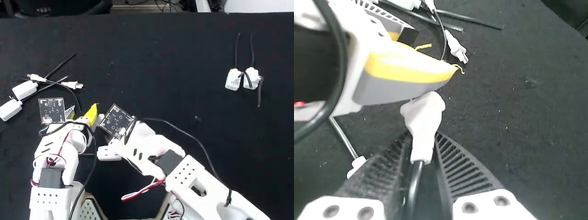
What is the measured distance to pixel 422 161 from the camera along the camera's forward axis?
4.17 inches

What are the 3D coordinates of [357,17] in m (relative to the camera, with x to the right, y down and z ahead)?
(-0.030, -0.033, 0.077)

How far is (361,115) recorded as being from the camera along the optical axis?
21.5cm

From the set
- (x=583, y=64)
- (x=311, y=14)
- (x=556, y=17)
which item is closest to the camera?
(x=311, y=14)

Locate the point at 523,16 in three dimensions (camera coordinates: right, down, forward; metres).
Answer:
(0.144, -0.153, 0.355)

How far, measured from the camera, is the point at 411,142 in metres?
0.11

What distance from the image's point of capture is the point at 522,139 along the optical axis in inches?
9.48

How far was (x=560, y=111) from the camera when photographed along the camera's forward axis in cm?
27.2

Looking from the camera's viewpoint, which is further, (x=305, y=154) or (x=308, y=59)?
(x=305, y=154)

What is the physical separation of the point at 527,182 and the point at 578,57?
9.18 inches

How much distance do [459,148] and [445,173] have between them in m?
0.02

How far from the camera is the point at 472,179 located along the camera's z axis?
0.09 meters

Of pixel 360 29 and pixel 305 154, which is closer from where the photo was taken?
pixel 360 29

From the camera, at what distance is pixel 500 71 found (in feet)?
0.93

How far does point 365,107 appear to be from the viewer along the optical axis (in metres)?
0.22

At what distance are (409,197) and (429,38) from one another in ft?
0.76

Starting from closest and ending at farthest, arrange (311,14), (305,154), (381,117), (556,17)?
(311,14)
(305,154)
(381,117)
(556,17)

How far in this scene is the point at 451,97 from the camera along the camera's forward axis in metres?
0.25

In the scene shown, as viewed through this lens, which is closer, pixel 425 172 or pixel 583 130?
pixel 425 172

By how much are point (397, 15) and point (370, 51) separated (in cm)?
24.0

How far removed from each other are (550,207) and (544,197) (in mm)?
10

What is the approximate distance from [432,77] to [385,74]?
2.6cm

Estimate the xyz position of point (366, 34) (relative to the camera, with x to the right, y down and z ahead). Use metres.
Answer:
(-0.026, -0.027, 0.077)
